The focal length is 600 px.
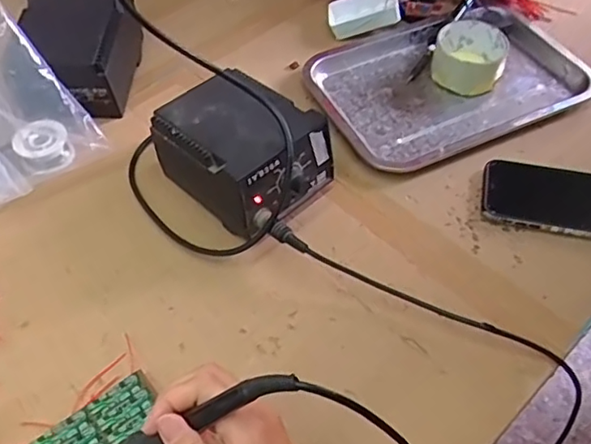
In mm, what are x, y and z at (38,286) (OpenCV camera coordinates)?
(-236, 59, 558)

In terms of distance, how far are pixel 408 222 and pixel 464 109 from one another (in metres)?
0.18

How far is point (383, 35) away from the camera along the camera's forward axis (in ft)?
2.49

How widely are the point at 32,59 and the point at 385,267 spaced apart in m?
0.38

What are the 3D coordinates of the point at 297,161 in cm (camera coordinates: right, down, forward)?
(0.2, -5.6, 55.1)

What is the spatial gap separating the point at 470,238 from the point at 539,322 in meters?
0.10

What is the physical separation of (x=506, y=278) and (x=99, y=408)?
36.1cm

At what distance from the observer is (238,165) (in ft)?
1.69

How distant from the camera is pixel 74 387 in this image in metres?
0.49

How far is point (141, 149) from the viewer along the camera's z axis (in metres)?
0.65

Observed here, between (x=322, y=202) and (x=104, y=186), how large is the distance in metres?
0.23

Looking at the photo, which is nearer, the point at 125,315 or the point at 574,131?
the point at 125,315

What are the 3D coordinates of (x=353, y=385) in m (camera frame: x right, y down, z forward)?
(0.048, 0.134, 0.487)

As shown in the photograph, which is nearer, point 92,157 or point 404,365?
point 404,365

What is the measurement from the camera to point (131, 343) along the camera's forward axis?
51.6 cm

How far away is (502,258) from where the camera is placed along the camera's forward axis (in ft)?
1.80

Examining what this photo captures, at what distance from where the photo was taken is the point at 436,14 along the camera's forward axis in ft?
2.49

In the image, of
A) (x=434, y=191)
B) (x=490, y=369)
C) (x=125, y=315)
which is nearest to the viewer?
(x=490, y=369)

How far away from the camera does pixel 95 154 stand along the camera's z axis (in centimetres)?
64.9

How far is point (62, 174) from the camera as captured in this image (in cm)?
63.6

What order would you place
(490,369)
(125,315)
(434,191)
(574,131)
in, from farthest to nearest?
(574,131), (434,191), (125,315), (490,369)

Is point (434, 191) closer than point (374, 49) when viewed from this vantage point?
Yes

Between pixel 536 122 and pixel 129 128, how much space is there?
457mm
